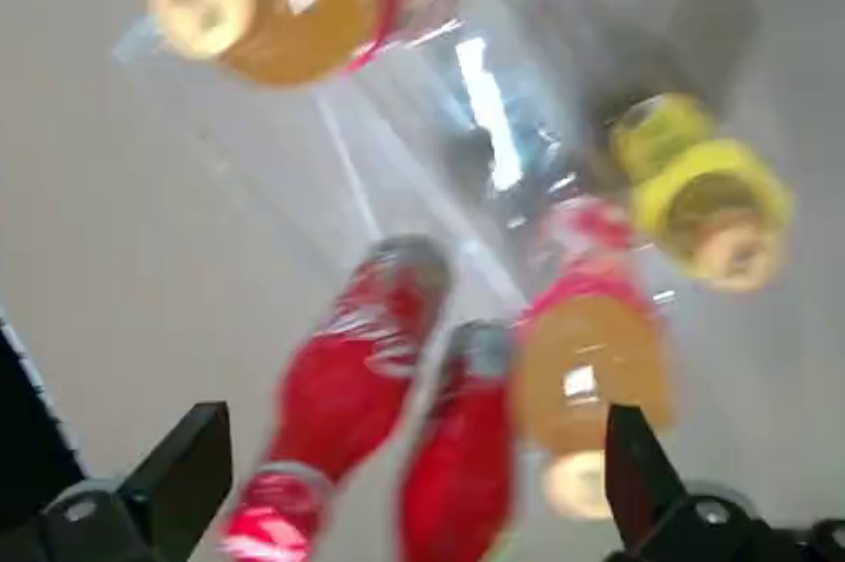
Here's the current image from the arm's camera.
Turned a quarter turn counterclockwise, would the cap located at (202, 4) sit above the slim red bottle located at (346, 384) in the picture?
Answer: No.
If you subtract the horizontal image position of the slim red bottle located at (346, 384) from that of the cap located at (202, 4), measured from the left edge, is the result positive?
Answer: No.
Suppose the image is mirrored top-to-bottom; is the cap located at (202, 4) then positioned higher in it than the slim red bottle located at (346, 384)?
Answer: No.
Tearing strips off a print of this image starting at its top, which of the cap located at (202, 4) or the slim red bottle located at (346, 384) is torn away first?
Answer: The cap.
